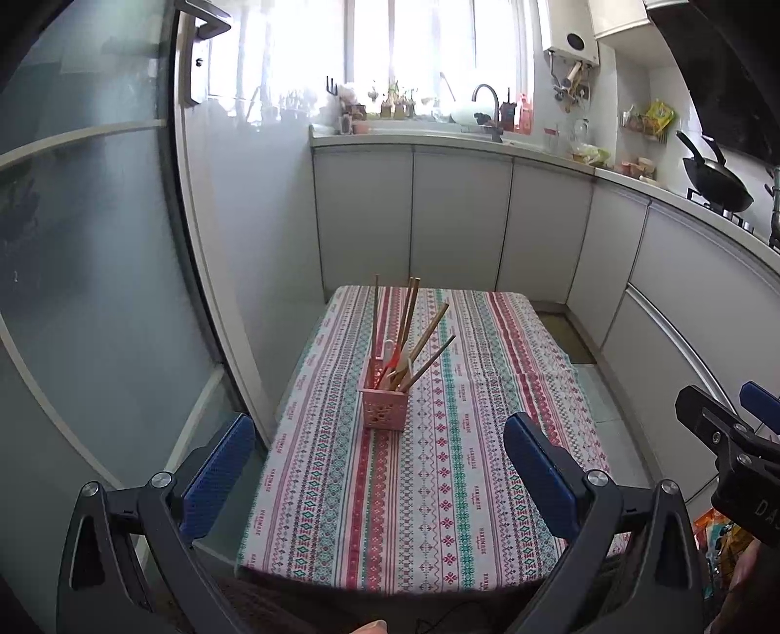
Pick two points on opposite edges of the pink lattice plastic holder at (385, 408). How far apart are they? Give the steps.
True size ≈ 7.3 cm
Opposite edges: (359, 391), (408, 396)
Apparent size = √((408 - 359)² + (396 - 391)²) = 49 px
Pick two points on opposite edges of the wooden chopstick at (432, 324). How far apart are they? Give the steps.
True size ≈ 10.6 cm
Opposite edges: (410, 360), (447, 303)
Apparent size = √((447 - 410)² + (360 - 303)²) = 68 px
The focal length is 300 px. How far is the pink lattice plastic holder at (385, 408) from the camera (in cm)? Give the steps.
Distance from the camera = focal length · true size / apparent size = 300 · 7.3 / 49 = 44.7 cm
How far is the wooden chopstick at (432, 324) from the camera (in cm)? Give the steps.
Distance from the camera = focal length · true size / apparent size = 300 · 10.6 / 68 = 46.8 cm
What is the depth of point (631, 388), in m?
0.78
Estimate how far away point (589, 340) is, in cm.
110.9
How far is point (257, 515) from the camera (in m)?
0.35
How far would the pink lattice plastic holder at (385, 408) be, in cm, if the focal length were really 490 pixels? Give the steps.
Distance from the camera = focal length · true size / apparent size = 490 · 7.3 / 49 = 73.0 cm
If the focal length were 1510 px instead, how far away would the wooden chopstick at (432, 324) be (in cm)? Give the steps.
Distance from the camera = focal length · true size / apparent size = 1510 · 10.6 / 68 = 235.4 cm
